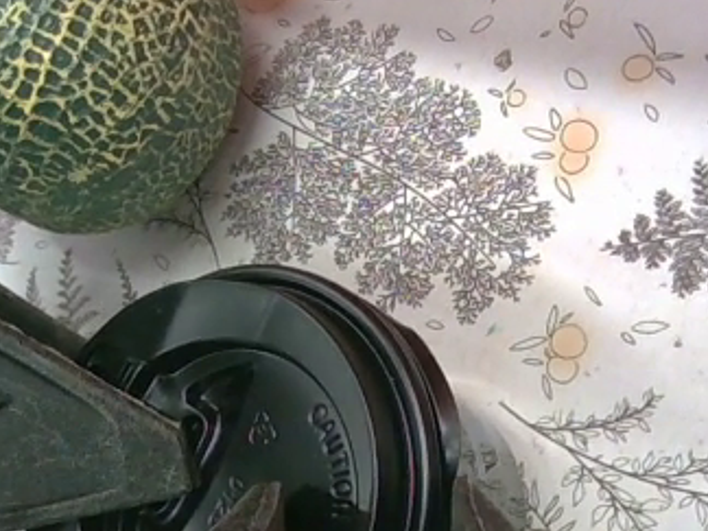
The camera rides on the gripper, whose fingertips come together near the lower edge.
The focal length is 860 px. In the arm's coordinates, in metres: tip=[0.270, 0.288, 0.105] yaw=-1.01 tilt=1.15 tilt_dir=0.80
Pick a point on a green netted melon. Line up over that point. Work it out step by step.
Green netted melon: at (29, 16)
Where the gripper would land: (368, 506)
Gap right in the picture ≈ -0.093 m
Gap up in the picture ≈ 0.125 m
Picture right, in the arm's axes = (cos(yaw), sin(yaw)) = (cos(-1.01), sin(-1.01)) = (0.532, -0.847)
Picture up, in the arm's axes = (-sin(yaw), cos(yaw)) = (0.847, 0.532)
Move = gap right · picture right + gap up · picture up = -0.093 · (0.532, -0.847) + 0.125 · (0.847, 0.532) = (0.056, 0.145) m
Goal = tip + move = (0.270, 0.288) + (0.056, 0.145) = (0.326, 0.433) m
Distance to move = √(0.056² + 0.145²) = 0.155 m
Lined up before the move (within 0.02 m)? 0.155 ≥ 0.02, so no
